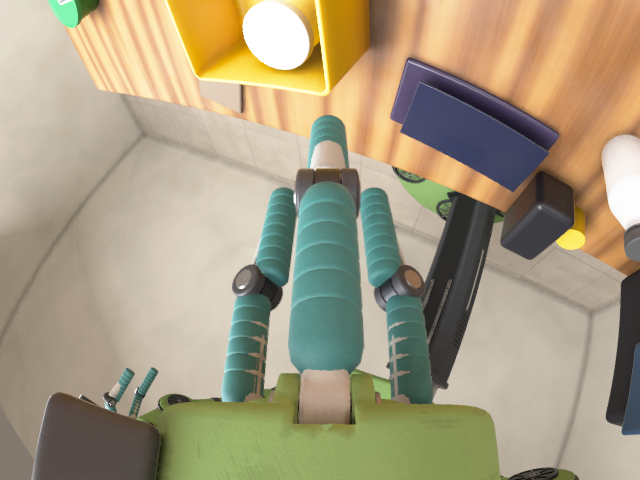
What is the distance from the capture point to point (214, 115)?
5.680 feet

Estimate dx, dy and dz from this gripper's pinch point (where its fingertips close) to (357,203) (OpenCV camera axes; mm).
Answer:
(6, 11, -55)

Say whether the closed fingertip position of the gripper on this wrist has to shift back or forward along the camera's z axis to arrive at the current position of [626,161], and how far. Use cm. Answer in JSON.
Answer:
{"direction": "forward", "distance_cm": 3.0}

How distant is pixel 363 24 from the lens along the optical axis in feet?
0.721

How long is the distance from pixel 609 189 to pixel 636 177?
3.0 cm

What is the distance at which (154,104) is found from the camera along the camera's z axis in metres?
1.918

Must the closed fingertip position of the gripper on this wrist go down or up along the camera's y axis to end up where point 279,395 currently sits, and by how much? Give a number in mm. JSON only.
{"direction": "down", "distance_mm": 44}

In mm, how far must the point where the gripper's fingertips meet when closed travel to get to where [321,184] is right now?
58

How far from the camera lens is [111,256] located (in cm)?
180.5

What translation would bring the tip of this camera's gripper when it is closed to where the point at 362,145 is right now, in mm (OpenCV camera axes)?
(49, -97, 244)

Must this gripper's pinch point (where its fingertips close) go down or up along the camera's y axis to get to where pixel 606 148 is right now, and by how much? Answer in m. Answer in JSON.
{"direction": "up", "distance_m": 0.063}

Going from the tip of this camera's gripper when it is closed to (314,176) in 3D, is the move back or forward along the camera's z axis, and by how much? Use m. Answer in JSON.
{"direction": "back", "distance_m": 0.053}

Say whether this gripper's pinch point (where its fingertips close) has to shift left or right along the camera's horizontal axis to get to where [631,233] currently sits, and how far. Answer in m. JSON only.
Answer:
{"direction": "right", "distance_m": 0.220}

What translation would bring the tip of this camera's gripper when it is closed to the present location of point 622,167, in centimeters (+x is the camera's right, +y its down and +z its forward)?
(23.9, -3.9, 3.3)

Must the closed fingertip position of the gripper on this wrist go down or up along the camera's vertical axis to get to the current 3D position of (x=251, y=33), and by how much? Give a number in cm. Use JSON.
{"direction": "up", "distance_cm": 15.4}

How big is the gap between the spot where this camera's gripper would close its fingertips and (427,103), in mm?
181

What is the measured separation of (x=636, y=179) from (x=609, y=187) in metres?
0.029

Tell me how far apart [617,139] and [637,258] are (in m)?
0.108

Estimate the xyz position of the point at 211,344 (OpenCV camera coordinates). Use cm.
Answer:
(-56.9, 54.8, 152.0)

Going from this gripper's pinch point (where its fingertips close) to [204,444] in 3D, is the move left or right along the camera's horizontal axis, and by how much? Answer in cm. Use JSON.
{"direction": "left", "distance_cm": 2.1}
